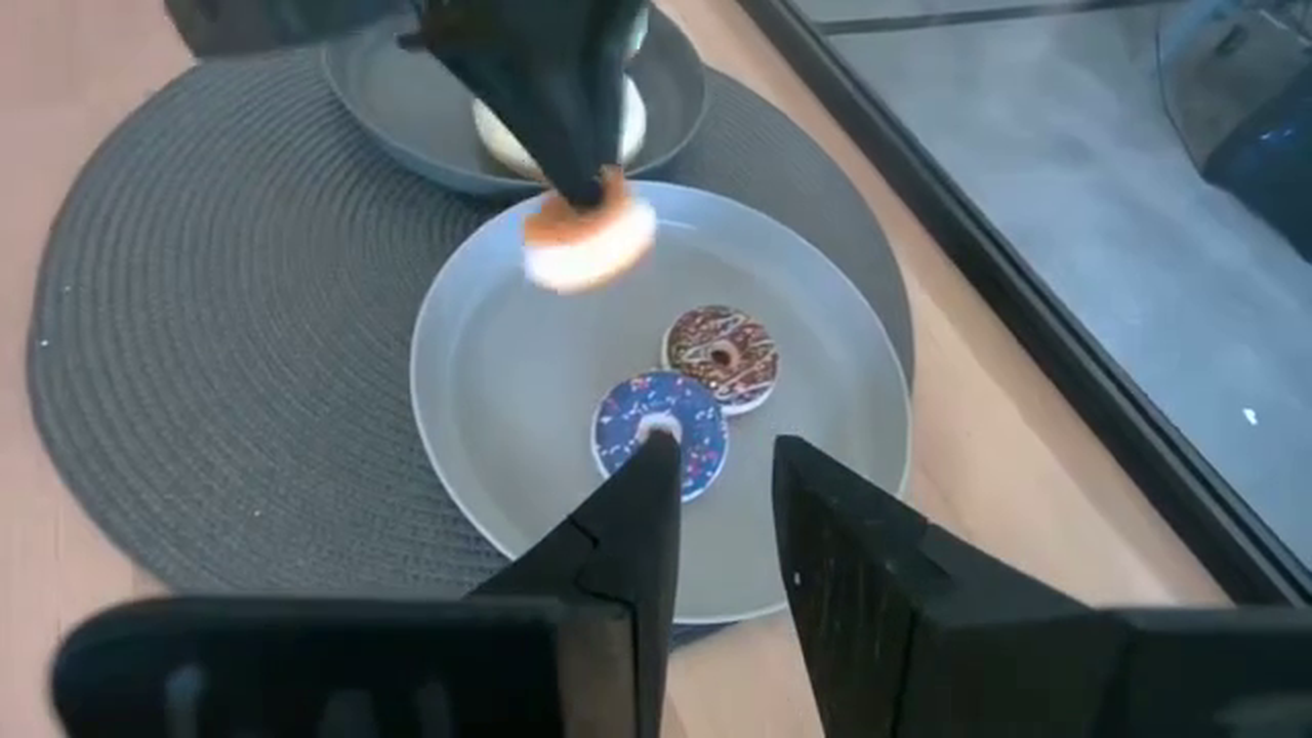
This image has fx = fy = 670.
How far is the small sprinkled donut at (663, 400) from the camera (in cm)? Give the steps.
True span ≈ 4.9 cm
Opposite edges: (598, 411), (727, 452)
Span in the image = √((727 − 598)² + (452 − 411)²) = 135 px
Depth = focal length × true span / span in the image = 670 × 4.9 / 135 = 24.3 cm
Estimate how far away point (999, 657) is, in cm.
4.8
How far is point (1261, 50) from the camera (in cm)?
250.7
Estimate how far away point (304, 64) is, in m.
0.336
